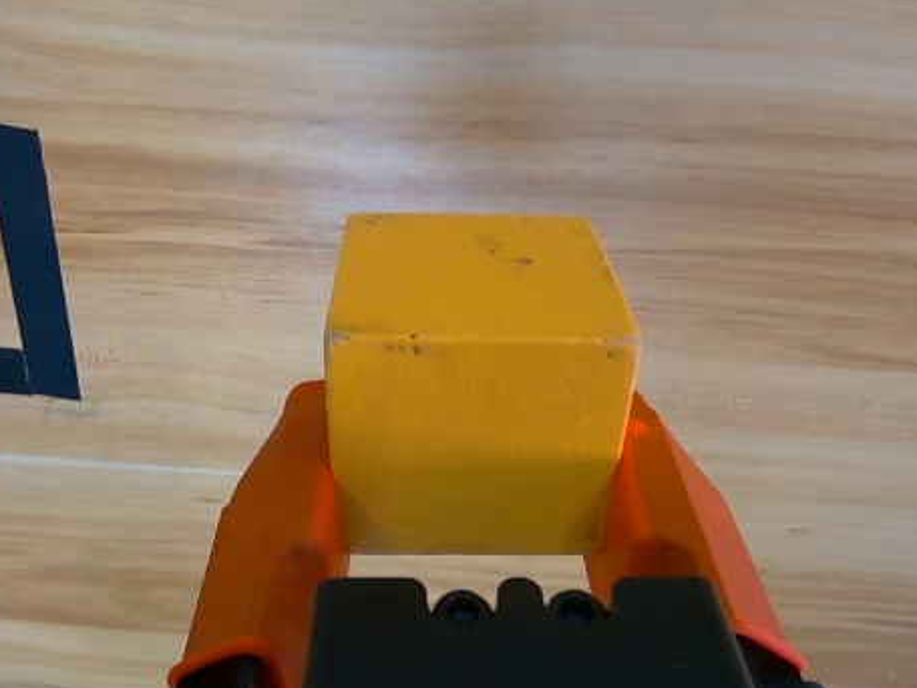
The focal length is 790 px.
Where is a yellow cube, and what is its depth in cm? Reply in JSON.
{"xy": [481, 330], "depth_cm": 10.7}
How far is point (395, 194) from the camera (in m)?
0.260
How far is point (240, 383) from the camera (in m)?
0.296
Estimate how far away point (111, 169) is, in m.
0.263
